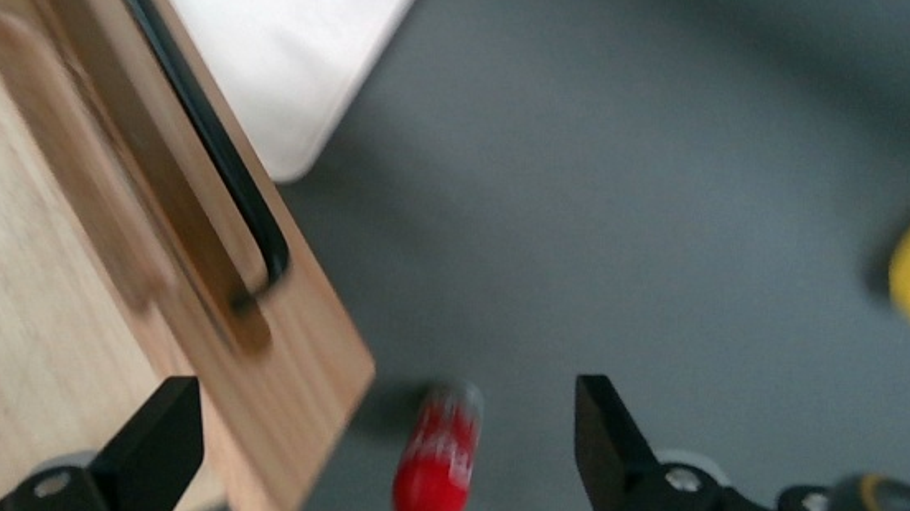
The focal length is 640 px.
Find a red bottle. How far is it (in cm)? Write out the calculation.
Position in the image: (431, 490)
Edge pixels: (399, 469), (469, 481)
Span in pixels = √((469 − 399)² + (481 − 469)²) = 71 px
True span ≈ 4.8 cm
Depth = focal length × true span / span in pixels = 640 × 4.8 / 71 = 43.3 cm
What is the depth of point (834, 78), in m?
0.451
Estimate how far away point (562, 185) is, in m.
0.496
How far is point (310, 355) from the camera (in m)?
0.298
